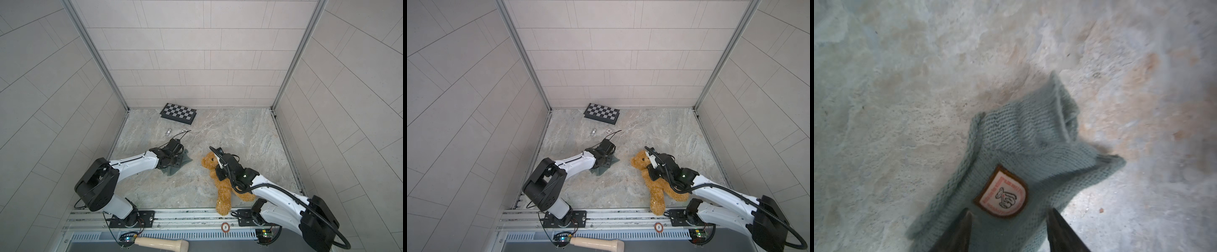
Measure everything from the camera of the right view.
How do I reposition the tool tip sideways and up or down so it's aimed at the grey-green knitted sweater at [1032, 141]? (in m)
right by 0.016, then up by 0.043
